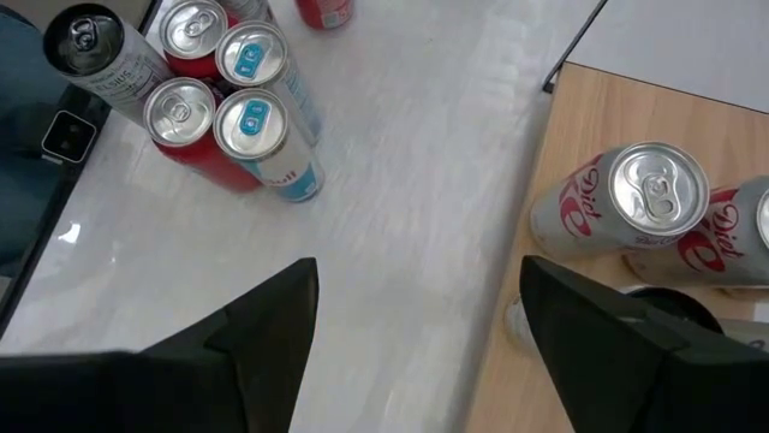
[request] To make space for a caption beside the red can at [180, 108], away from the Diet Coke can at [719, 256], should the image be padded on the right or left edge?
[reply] left
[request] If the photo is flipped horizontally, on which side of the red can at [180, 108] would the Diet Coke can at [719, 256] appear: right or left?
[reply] left
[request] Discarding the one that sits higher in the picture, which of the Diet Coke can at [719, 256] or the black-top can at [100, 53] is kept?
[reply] the Diet Coke can
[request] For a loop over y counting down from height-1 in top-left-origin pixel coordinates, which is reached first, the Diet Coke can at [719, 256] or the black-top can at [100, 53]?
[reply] the Diet Coke can
